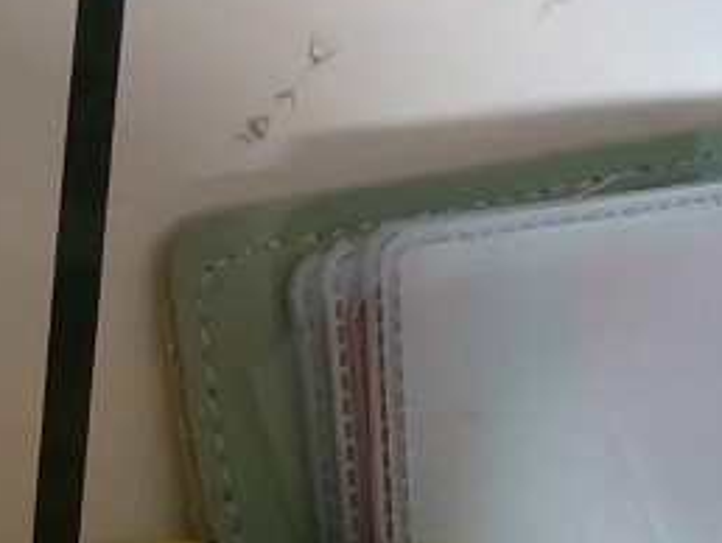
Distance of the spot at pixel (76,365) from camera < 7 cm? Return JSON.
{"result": false}
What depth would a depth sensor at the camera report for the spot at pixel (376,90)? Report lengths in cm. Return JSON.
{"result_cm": 10.0}
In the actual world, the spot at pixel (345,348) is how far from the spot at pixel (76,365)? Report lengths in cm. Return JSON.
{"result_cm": 2.2}
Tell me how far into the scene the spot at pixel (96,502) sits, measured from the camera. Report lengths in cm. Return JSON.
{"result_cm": 9.2}
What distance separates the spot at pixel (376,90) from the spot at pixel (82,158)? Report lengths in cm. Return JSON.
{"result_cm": 2.8}
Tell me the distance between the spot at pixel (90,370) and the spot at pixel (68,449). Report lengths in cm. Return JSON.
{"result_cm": 0.7}
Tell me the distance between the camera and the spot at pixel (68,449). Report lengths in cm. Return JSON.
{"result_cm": 9.1}
